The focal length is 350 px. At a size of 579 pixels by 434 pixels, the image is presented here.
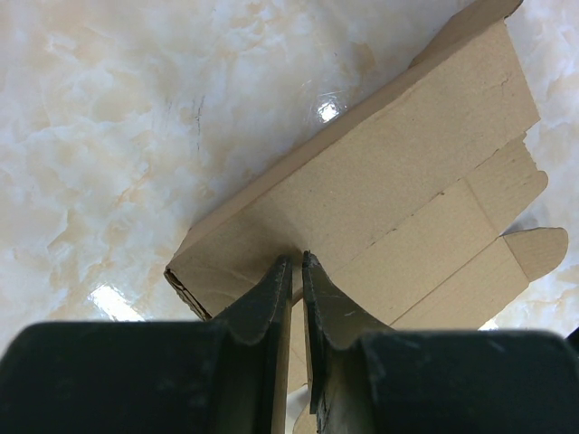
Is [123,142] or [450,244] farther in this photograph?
[450,244]

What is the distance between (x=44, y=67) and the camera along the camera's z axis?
200mm

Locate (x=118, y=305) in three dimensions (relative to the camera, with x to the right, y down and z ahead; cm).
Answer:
(-11.2, 5.6, 22.4)

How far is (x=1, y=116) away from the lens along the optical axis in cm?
19.9

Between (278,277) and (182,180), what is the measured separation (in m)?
0.131

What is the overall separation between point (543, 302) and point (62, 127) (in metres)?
0.364

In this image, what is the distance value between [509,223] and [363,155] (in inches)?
6.98

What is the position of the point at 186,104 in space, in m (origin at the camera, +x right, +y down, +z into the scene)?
(-0.066, -0.069, 0.216)

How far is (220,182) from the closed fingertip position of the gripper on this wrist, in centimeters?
9.9

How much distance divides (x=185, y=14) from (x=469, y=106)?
0.168 m

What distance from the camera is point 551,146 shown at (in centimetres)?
26.3

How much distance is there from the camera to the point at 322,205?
0.146 meters

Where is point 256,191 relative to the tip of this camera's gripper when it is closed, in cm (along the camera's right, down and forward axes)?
(-1.8, -3.1, 1.1)

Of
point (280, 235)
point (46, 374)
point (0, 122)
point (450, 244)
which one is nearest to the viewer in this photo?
point (46, 374)

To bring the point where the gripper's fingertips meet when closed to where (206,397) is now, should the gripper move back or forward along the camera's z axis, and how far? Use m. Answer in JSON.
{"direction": "back", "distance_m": 0.114}

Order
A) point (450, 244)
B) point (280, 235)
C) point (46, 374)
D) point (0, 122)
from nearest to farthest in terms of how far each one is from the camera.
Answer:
point (46, 374), point (280, 235), point (0, 122), point (450, 244)

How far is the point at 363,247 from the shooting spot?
0.507ft

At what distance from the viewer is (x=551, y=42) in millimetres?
251

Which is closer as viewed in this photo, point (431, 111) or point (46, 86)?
point (431, 111)

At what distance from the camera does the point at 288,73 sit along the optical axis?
0.223 meters

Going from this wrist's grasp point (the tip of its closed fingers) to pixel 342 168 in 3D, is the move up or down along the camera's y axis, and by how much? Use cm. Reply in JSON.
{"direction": "up", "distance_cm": 3.9}

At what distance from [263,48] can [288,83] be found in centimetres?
2.6

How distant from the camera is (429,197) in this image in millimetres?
157

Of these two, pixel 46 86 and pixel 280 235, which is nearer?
pixel 280 235

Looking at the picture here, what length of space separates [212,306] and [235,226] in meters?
0.035

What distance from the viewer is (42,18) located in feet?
0.645

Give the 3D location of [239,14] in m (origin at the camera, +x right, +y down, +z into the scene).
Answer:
(-0.033, -0.124, 0.214)
